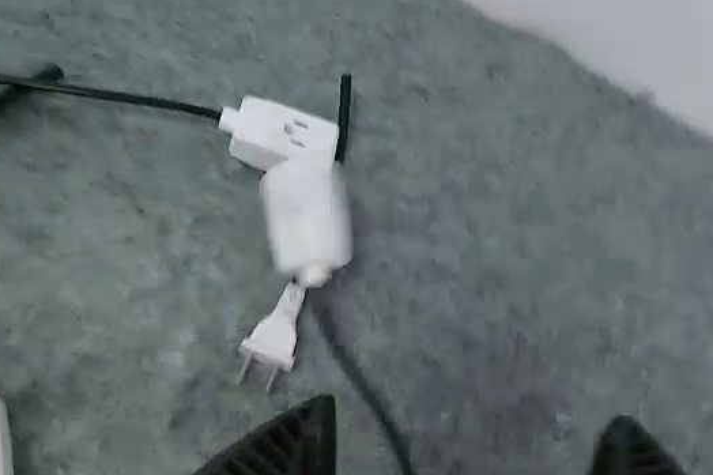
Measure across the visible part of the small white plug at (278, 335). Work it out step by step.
True size: about 2.0 cm
Opposite edges: (260, 322), (295, 348)
Apparent size = sqrt((295 - 260)^2 + (348 - 322)^2) = 44 px
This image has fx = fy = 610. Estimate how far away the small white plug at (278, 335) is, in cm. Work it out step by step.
Distance from the camera = focal length * true size / apparent size = 610 * 2.0 / 44 = 27.7 cm
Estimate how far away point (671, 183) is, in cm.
43.4
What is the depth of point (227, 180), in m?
0.301
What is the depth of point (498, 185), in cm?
37.0
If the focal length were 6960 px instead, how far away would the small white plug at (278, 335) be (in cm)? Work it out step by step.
Distance from the camera = focal length * true size / apparent size = 6960 * 2.0 / 44 = 316.4 cm
